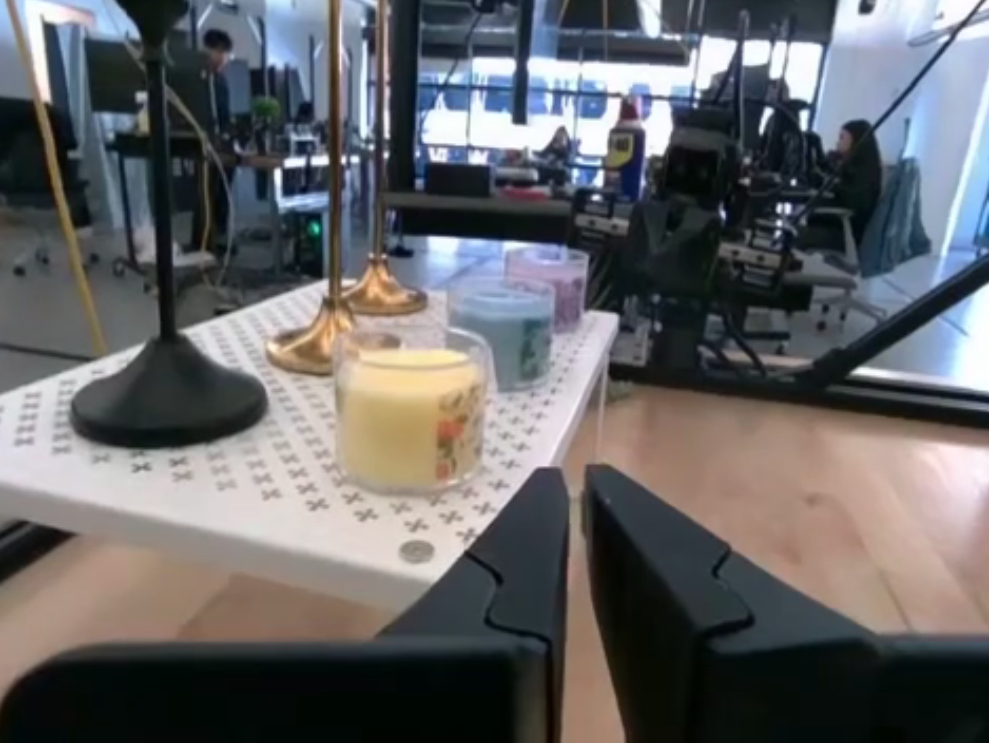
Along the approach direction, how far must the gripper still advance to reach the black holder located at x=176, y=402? Around 0.125 meters.
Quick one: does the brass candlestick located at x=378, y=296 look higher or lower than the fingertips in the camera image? Higher.
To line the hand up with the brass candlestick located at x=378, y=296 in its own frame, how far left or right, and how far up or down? 0.089 meters left and 0.046 meters down.
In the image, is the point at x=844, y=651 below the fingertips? Yes.
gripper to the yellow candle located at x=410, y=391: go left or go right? Left.
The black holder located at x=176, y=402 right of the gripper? No.
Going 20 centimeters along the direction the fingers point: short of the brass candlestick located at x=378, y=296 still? Yes.
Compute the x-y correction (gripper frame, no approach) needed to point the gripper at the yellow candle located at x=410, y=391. 0.038 meters left and 0.021 meters down.
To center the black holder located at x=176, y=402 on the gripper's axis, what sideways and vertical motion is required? 0.126 meters left and 0.037 meters down.
